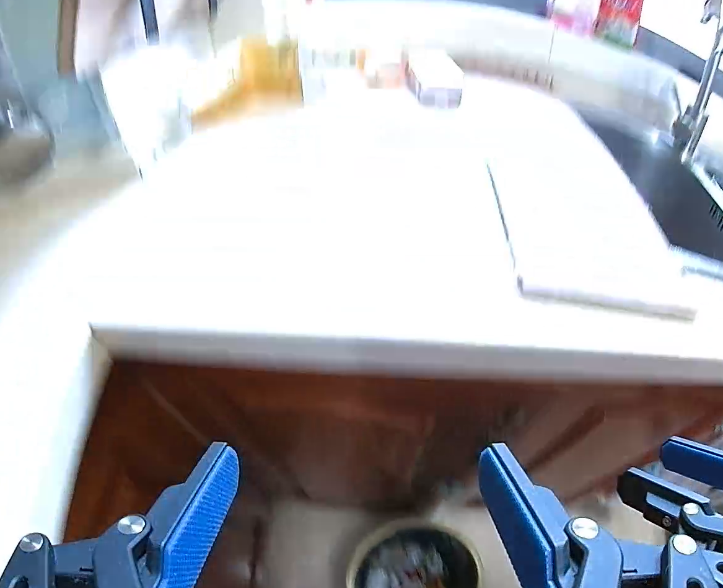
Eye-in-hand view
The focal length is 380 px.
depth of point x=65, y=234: 30 centimetres
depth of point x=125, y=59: 29 centimetres
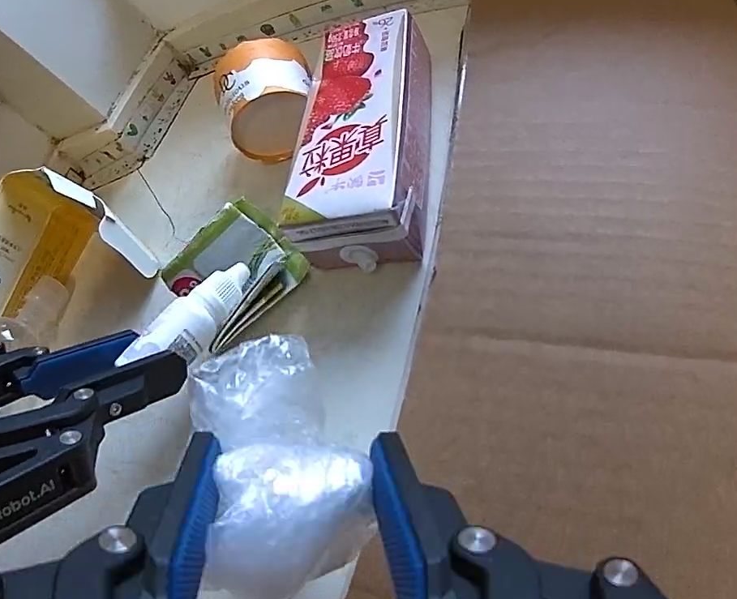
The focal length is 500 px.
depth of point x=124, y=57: 34 centimetres
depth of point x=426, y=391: 17 centimetres
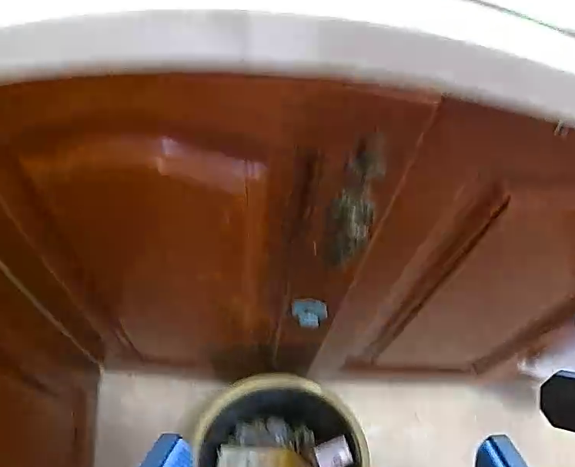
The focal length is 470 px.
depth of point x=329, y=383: 86 centimetres
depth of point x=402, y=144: 28 centimetres
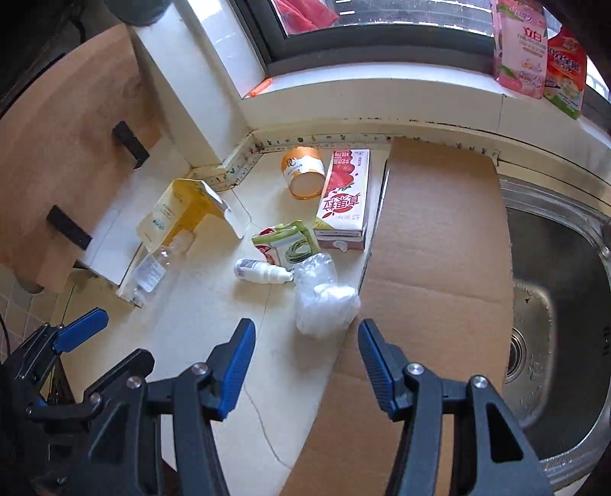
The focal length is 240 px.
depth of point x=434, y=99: 24 centimetres
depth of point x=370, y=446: 15 centimetres
